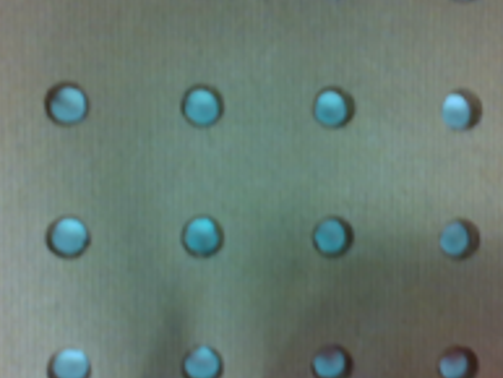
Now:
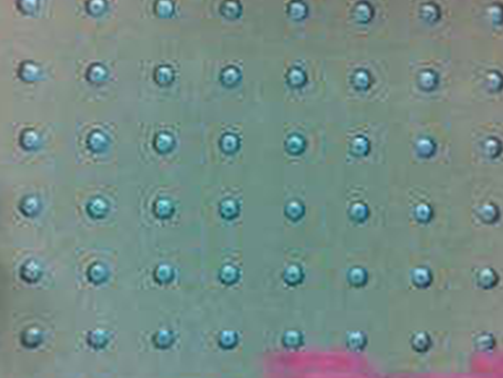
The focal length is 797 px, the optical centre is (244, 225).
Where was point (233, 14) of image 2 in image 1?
out of view
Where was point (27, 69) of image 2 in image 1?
out of view
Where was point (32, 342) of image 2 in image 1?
out of view
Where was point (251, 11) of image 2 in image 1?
out of view
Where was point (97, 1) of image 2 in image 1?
out of view
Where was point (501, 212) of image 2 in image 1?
out of view
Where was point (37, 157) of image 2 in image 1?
out of view
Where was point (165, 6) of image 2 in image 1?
out of view
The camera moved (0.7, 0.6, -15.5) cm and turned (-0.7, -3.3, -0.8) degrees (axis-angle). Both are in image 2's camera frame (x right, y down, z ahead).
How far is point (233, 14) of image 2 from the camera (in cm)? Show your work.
Same point in image 1: out of view, so can't triangulate
Depth by eye ≈ 30.6 cm
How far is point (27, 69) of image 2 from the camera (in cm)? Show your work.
Same point in image 1: out of view, so can't triangulate
Depth by eye ≈ 30.5 cm
